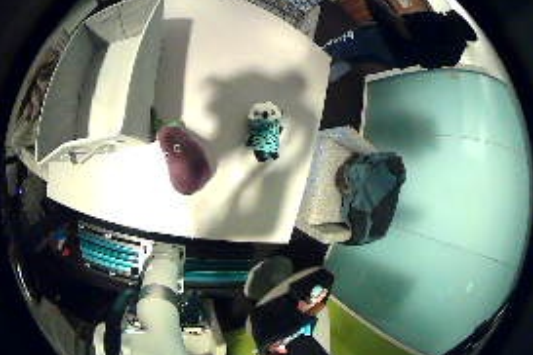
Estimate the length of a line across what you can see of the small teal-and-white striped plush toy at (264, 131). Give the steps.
Real size: about 14.4 cm
Edges: (263, 161), (267, 102)
Apparent size = sqrt((267 - 263)^2 + (161 - 102)^2) = 59 px
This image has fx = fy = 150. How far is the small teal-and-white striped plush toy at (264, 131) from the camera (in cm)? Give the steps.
Distance from the camera = focal length * real size / apparent size = 150 * 14.4 / 59 = 36.6 cm
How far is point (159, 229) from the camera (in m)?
0.299
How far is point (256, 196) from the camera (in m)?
0.413
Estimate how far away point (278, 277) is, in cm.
153.1
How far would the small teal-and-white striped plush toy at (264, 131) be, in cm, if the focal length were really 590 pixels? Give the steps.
Distance from the camera = focal length * real size / apparent size = 590 * 14.4 / 59 = 144.0 cm
